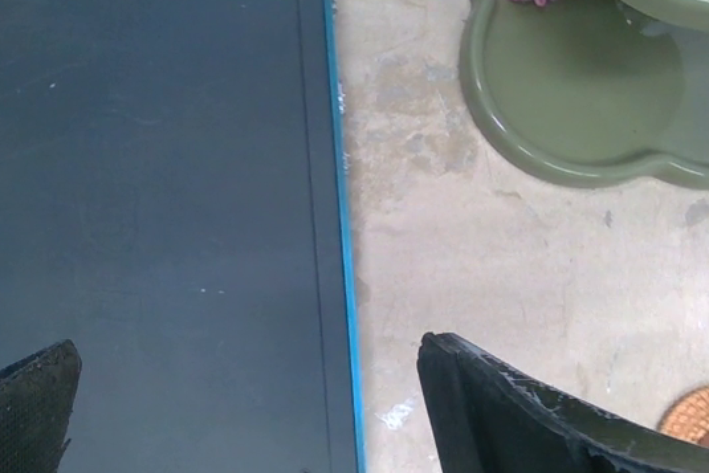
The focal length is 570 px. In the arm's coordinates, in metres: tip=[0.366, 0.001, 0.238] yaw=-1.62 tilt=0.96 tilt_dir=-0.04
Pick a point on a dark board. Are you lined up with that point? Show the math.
Dark board: at (89, 192)
Going straight down, the gripper lands at: (272, 336)
Offset right in the picture ≈ -0.108 m
Offset up in the picture ≈ 0.083 m
Picture right, in the arm's axes = (cos(yaw), sin(yaw)) = (cos(-1.62), sin(-1.62)) = (-0.049, -0.999)
Picture up, in the arm's axes = (-sin(yaw), cos(yaw)) = (0.999, -0.049)
Move = offset right × picture right + offset up × picture up = -0.108 × (-0.049, -0.999) + 0.083 × (0.999, -0.049) = (0.088, 0.104) m
New position = tip + move = (0.366, 0.001) + (0.088, 0.104) = (0.454, 0.105) m
Length of the move = √(0.088² + 0.104²) = 0.136 m
Lined up (within 0.02 m)? 0.136 ≥ 0.02, so no
